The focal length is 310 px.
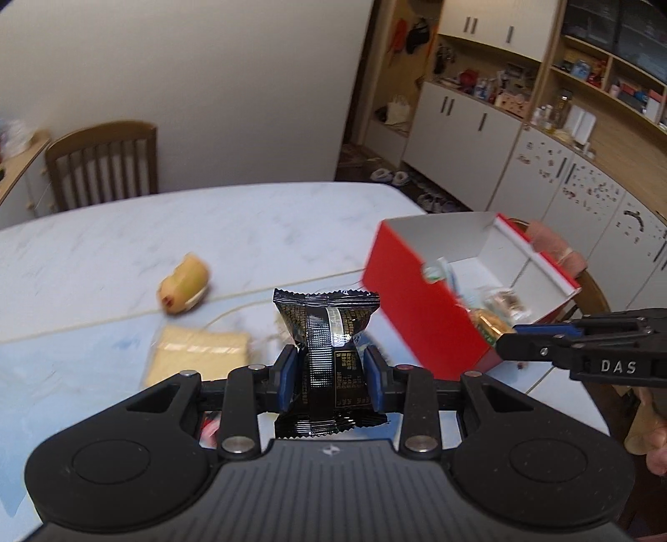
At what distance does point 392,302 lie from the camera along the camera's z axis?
0.40 m

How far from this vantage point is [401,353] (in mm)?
381

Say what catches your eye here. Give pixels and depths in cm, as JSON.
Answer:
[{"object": "table", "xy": [259, 225], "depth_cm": 52.8}]

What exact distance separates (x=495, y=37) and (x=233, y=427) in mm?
2575

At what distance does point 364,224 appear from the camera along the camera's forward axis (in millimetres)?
594

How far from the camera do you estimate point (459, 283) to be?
507 millimetres

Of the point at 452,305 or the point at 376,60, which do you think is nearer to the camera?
the point at 452,305

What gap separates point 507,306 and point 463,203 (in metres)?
2.15

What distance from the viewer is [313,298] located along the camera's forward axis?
0.512 feet

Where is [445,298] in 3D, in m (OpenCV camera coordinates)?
(0.122, 0.022, 0.315)

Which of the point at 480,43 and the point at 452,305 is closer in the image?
the point at 452,305

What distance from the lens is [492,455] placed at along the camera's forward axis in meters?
0.05

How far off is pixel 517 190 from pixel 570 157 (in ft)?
1.57

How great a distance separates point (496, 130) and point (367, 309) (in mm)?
2280

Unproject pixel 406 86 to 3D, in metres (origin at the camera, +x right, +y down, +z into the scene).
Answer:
(0.742, -1.870, 2.576)

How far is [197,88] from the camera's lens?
0.95 m

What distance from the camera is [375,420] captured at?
12.9 centimetres

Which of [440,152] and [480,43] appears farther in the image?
[440,152]
